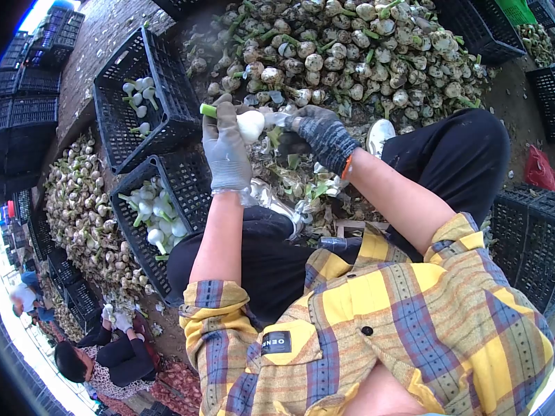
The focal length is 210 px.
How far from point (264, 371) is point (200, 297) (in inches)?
4.93

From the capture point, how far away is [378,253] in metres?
0.315

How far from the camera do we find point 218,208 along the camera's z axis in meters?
0.273

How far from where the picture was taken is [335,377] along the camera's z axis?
0.158 metres

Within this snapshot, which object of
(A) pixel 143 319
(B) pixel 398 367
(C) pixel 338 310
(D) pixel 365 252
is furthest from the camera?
(A) pixel 143 319

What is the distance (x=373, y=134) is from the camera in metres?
0.565

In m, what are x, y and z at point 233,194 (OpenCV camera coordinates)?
(-0.058, -0.017, 0.277)

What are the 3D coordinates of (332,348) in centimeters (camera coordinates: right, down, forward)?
(5.4, 15.0, 18.6)

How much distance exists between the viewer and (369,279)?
234 millimetres

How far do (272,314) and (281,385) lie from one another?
0.177m

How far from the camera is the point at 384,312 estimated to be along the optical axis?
0.602ft

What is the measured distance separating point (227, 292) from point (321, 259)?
0.188 metres

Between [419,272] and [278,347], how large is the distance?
7.03 inches

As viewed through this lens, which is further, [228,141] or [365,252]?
[365,252]

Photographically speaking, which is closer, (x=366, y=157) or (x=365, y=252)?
(x=366, y=157)

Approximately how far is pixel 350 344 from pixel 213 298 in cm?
17.5

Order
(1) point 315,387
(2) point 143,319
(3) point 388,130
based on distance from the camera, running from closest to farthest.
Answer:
(1) point 315,387 < (3) point 388,130 < (2) point 143,319

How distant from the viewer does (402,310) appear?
172 mm

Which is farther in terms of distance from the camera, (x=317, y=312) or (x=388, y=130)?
(x=388, y=130)

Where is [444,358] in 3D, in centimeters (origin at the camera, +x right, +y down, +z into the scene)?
(14.0, 13.4, 10.6)

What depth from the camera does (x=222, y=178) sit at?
26.5 cm

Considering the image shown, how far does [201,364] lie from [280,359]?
4.34 inches

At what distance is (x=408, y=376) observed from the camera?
0.102 metres
